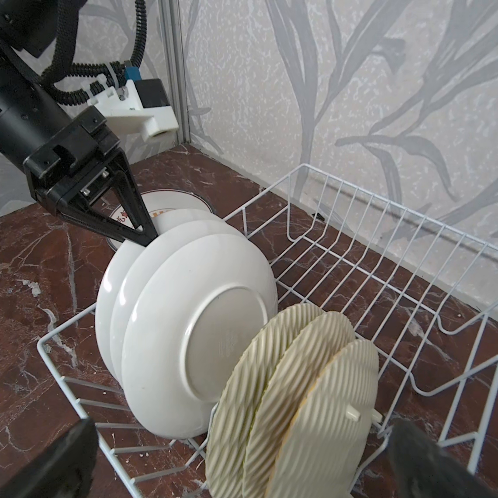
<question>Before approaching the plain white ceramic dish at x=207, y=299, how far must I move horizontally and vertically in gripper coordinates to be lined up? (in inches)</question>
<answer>Move the gripper 1.2 inches left and 2.2 inches down.</answer>
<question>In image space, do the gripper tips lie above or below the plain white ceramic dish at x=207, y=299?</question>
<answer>The gripper tips appear below the plain white ceramic dish at x=207, y=299 in the image.</answer>
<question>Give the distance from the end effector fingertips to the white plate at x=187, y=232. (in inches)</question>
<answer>8.0 inches away.</answer>
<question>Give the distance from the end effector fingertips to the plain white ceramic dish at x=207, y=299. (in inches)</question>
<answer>6.7 inches away.</answer>
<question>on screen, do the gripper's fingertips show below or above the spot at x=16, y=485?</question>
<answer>The gripper's fingertips appear above the spot at x=16, y=485 in the frame.</answer>
